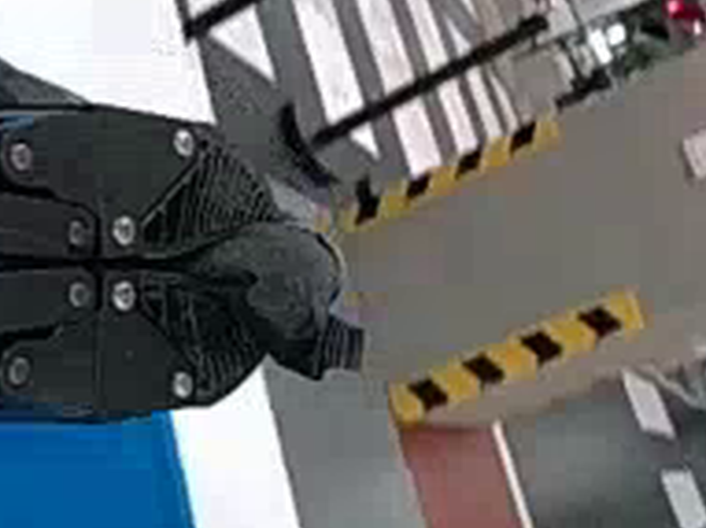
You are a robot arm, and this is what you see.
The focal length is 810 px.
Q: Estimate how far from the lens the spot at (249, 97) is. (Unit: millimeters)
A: Approx. 2592mm
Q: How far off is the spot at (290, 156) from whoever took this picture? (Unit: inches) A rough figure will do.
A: Approx. 105in
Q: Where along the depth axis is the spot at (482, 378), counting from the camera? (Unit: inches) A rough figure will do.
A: Approx. 94in
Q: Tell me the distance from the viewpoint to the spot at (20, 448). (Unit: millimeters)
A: Approx. 324mm
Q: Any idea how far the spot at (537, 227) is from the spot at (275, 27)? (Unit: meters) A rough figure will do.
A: Approx. 1.29m
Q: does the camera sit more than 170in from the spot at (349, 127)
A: No
